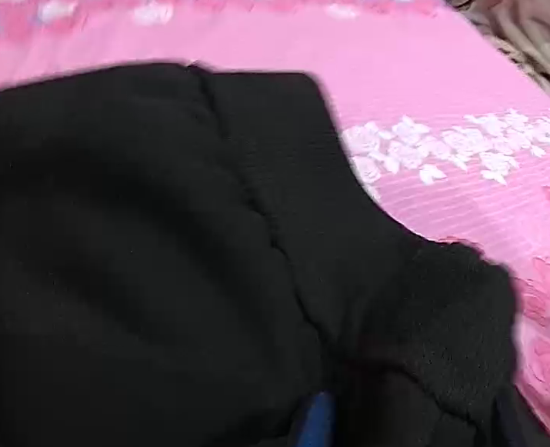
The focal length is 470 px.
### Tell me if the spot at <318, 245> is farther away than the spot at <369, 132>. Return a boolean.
False

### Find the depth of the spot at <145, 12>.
35.9 cm

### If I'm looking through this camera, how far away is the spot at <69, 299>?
13.9 cm

